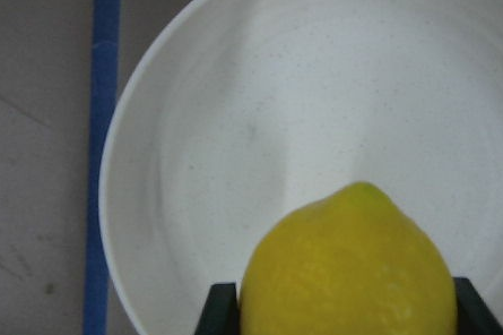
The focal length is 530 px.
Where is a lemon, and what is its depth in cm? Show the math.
Position in the image: (348, 291)
Opposite edges: (242, 285), (452, 285)
Apparent size = 452 - 242 = 210 px
Physical size ≈ 5.5 cm
Distance = focal length · physical size / apparent size = 530 · 5.5 / 210 = 13.9 cm
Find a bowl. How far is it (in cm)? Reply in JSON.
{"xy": [393, 60], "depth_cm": 20.8}
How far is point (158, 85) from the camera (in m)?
0.190
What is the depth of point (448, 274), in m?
0.140
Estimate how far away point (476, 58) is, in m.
0.207
